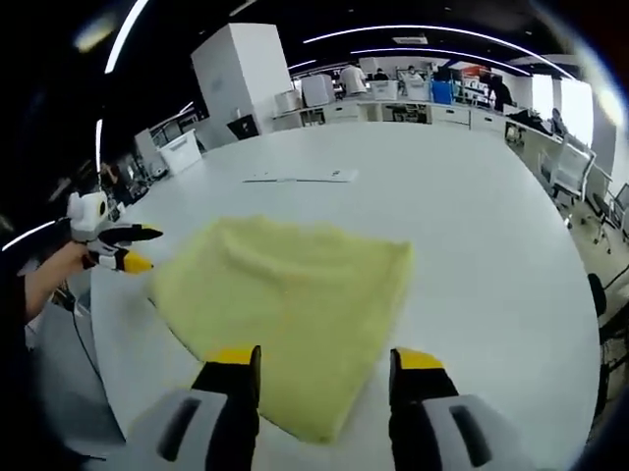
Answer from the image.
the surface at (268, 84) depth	209.1cm
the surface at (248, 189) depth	44.7cm
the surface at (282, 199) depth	36.7cm
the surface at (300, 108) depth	205.0cm
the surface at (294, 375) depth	14.6cm
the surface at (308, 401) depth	12.8cm
